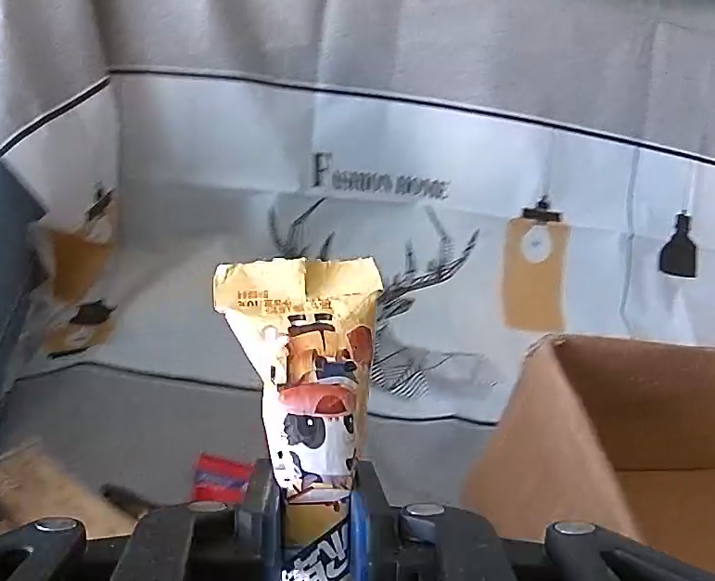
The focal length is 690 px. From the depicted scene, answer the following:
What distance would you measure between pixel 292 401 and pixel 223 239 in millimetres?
450

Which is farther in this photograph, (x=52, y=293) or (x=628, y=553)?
(x=52, y=293)

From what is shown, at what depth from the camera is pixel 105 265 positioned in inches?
21.25

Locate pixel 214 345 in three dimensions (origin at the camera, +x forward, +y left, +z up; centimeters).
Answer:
(48.9, 10.3, -4.0)

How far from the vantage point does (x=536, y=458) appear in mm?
341

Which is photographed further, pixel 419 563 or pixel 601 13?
pixel 601 13

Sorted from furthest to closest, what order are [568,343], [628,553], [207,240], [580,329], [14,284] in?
[580,329] → [207,240] → [14,284] → [568,343] → [628,553]

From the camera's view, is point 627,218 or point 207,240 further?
point 627,218

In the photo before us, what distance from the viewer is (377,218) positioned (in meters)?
0.610

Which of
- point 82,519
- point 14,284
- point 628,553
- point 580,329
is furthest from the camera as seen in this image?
point 580,329

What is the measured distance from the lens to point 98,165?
481mm

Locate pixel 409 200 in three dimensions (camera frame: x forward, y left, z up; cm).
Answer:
(61.3, -4.6, 8.0)

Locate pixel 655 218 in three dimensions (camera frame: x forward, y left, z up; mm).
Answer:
(649, -300, 73)

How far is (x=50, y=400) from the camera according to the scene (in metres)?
0.414

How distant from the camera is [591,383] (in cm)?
38.9

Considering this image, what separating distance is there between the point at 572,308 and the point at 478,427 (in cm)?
20.4

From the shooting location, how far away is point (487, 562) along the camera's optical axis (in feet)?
0.282

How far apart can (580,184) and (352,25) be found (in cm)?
25.7

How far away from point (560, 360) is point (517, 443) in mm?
52

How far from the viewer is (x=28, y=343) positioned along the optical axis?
18.57 inches

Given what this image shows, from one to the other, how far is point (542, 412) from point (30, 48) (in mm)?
414

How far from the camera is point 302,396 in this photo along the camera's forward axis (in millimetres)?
140

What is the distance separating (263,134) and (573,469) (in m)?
0.369
